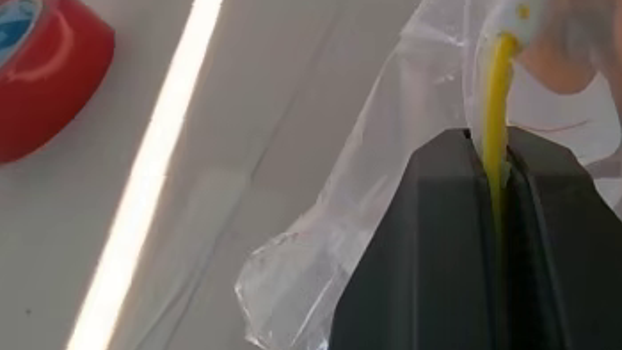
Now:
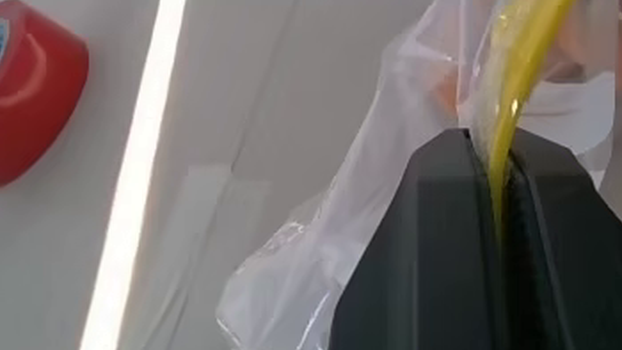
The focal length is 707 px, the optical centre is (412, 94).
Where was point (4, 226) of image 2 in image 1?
[6, 204]
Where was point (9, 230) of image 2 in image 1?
[11, 208]
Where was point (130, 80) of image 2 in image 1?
[155, 73]
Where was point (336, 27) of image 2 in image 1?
[377, 44]
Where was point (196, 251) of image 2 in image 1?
[205, 254]
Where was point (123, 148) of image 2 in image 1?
[140, 140]
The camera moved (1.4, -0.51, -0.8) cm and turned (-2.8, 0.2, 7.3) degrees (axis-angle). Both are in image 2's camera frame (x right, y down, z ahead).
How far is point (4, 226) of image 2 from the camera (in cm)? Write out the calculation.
Same point in image 1: (6, 204)
Lens distortion: small
Without the rotation = (6, 204) rotated by (2.8, -0.2, -7.3) degrees = (21, 220)
Parallax in x = 21 - 4 = 17 px
Pixels from centre = 21 - 412 = -391 px
Depth = (focal length * move right - pixels from centre * move ahead) / parallax = (707 * 1.4 - (-391) * (-0.8)) / 17 = (989.8 - 312.8) / 17 = 677 / 17 = 39.8 cm
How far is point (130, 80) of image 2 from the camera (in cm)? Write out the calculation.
Same point in image 1: (155, 73)
Lens distortion: small
Without the rotation = (155, 73) rotated by (2.8, -0.2, -7.3) degrees = (149, 72)
Parallax in x = 149 - 130 = 19 px
Pixels from centre = 149 - 412 = -263 px
Depth = (focal length * move right - pixels from centre * move ahead) / parallax = (707 * 1.4 - (-263) * (-0.8)) / 19 = (989.8 - 210.4) / 19 = 779.4 / 19 = 41.0 cm
